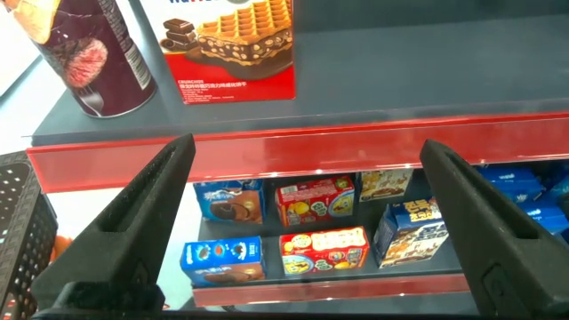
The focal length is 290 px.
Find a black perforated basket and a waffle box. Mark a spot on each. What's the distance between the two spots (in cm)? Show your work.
Black perforated basket: at (28, 225), depth: about 25.3 cm
Waffle box: at (224, 38), depth: about 19.7 cm
Offset in the image plane: about 23.1 cm
Depth offset = 25.3 - 19.7 = 5.6 cm
Distance = sqrt(offset in the image plane^2 + depth offset^2) = sqrt(23.1^2 + 5.6^2) = 23.8 cm
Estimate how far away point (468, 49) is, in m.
0.277
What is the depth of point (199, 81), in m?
0.225
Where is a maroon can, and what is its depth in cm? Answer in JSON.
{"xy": [76, 29], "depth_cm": 19.0}
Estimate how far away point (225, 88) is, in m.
0.230
